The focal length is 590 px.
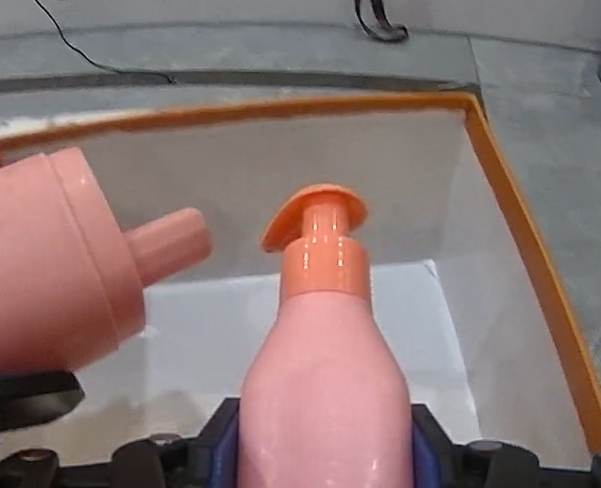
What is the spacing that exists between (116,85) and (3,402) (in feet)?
3.709

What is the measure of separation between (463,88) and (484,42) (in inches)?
7.78

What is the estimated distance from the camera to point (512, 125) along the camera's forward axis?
1.038 meters

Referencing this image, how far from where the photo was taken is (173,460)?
94mm

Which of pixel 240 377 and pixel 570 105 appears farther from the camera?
pixel 570 105

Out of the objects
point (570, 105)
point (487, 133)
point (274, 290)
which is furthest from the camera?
point (570, 105)

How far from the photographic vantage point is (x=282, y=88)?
1.118 metres

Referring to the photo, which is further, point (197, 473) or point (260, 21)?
point (260, 21)

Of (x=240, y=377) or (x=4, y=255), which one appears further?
(x=240, y=377)

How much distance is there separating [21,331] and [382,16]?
121.5 centimetres

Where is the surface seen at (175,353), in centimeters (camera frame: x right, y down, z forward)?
(-6.2, 5.4, 28.9)

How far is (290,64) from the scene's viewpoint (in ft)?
3.828

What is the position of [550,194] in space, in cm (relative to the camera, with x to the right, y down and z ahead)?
(40.9, -8.5, 92.4)

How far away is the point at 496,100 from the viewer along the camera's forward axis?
3.567 ft

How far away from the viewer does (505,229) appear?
21.9cm

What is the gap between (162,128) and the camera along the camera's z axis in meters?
0.237

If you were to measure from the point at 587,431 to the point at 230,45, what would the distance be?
1.187 meters

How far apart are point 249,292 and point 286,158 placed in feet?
0.275

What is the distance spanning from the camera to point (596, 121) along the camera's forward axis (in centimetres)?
105.2

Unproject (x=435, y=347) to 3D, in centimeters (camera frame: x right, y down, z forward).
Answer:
(6.7, 5.1, 29.0)

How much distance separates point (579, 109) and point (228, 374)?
1.036m

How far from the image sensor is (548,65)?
1.166 meters

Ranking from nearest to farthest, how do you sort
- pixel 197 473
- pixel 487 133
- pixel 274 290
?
1. pixel 197 473
2. pixel 487 133
3. pixel 274 290
